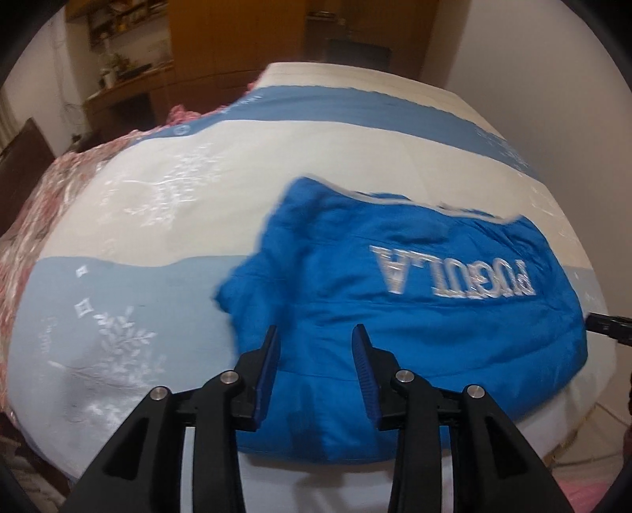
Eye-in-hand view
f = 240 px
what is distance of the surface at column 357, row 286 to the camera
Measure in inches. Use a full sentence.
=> The depth of the surface at column 357, row 286 is 7.4 inches.
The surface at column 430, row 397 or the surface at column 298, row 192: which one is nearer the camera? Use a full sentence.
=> Weighing the surface at column 430, row 397 against the surface at column 298, row 192 for camera distance, the nearer is the surface at column 430, row 397.
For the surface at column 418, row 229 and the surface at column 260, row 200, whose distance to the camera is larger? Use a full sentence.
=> Looking at the surface at column 418, row 229 and the surface at column 260, row 200, the one further back is the surface at column 260, row 200.
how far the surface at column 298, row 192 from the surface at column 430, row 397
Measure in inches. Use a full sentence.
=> Going straight from the surface at column 298, row 192 to the surface at column 430, row 397 covers 8.2 inches.
